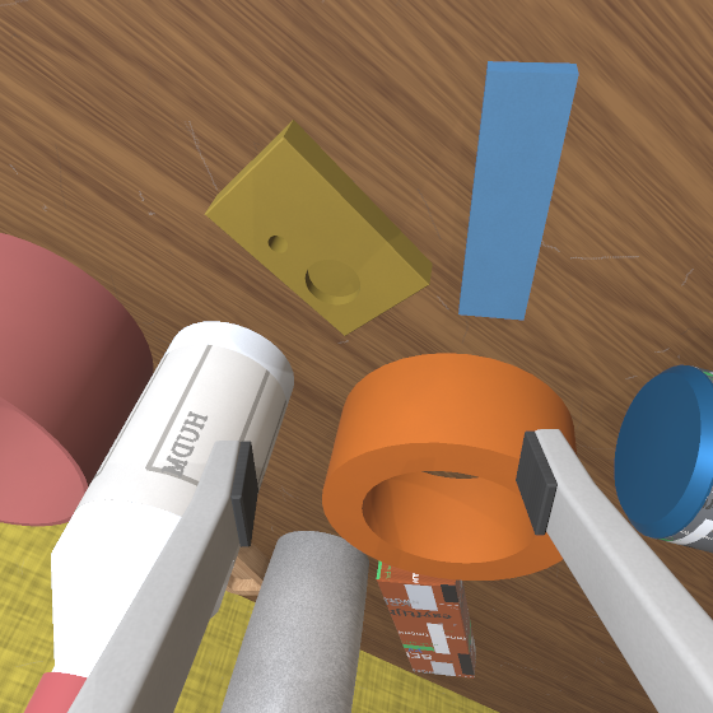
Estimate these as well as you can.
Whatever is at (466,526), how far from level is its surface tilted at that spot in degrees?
90

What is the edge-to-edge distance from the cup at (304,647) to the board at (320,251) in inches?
7.6

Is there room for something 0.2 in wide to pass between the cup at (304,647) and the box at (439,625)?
yes

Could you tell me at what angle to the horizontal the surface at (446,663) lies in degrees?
0

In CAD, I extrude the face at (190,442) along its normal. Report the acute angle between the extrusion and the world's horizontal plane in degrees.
0

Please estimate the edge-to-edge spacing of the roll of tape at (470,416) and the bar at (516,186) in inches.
1.1

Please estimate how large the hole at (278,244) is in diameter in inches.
0.3

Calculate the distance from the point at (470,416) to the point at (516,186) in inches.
3.5

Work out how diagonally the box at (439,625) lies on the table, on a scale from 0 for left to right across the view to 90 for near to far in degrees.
78

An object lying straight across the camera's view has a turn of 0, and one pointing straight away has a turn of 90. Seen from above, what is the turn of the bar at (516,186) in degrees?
88

